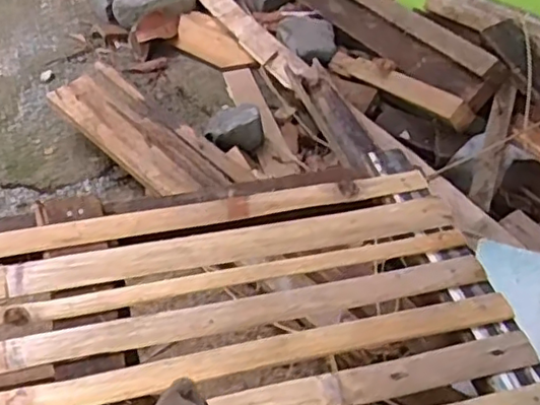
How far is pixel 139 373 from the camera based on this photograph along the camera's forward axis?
0.503 m

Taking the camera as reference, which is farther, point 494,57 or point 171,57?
point 171,57

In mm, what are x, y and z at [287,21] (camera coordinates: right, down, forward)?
(37, -382, 1355)

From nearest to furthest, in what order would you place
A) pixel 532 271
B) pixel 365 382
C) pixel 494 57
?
pixel 365 382 → pixel 532 271 → pixel 494 57

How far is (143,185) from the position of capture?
1065mm

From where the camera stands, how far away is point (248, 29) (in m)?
1.344

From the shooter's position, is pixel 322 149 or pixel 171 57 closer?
pixel 322 149

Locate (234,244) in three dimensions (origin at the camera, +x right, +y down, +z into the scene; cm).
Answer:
(-3.3, 3.9, 60.1)

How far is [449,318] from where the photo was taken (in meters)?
0.563

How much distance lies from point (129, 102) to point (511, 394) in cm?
84.1

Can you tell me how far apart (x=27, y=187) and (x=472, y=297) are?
82.8 cm

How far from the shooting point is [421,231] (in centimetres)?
63.3

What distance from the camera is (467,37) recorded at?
3.728 feet

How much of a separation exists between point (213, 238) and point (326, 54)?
0.770 metres

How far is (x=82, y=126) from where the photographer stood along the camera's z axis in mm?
1109

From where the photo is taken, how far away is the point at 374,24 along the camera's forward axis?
1257mm

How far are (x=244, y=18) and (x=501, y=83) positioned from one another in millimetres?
557

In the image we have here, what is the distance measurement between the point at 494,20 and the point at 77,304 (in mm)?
886

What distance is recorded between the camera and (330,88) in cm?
116.1

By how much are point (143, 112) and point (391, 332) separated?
725 mm

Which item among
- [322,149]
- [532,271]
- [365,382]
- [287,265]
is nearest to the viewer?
[365,382]

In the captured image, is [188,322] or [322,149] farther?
[322,149]

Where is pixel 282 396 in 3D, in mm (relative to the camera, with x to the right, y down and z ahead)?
(9, 151, 502)
